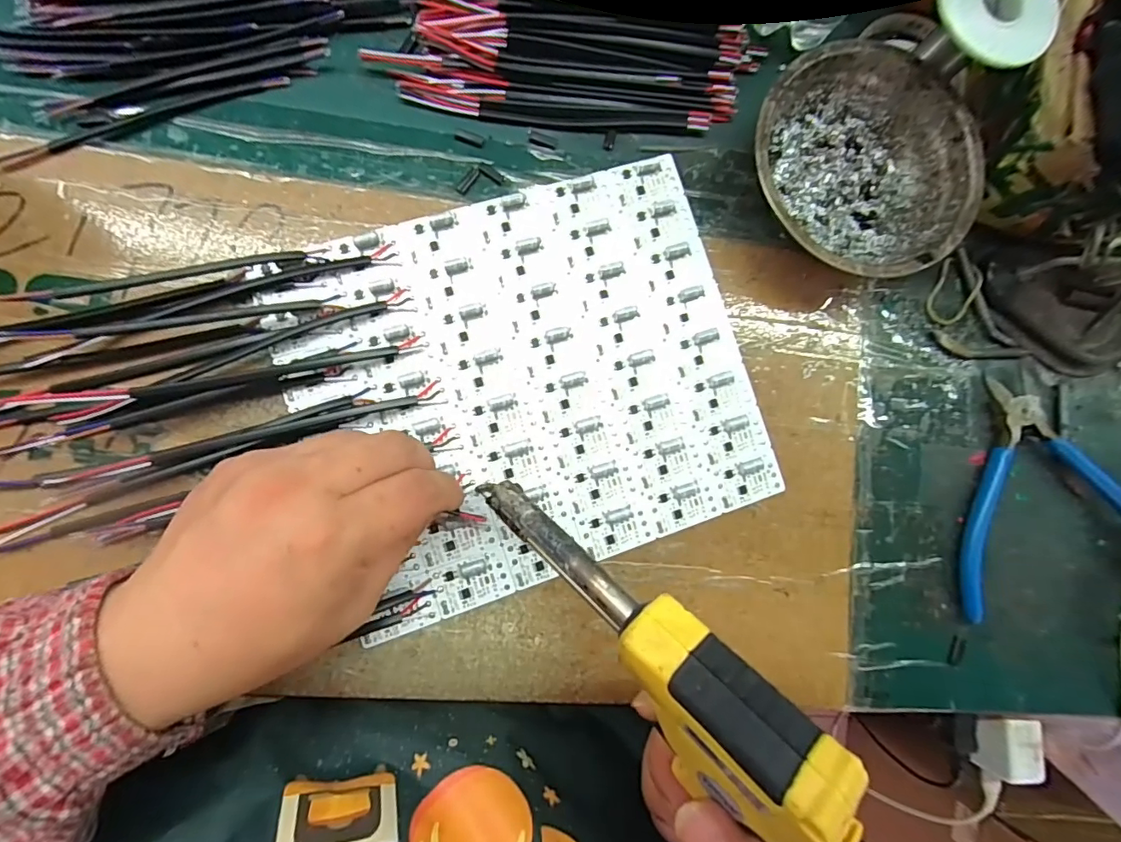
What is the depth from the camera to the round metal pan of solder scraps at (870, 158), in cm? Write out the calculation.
Opposite edges: (870, 40), (870, 278)
True size across the view ≈ 13.5 cm
Apparent size = 278 − 40 = 238 px
Focal length ≈ 500 px
Depth = focal length × true size ÷ apparent size = 500 × 13.5 ÷ 238 = 28.4 cm
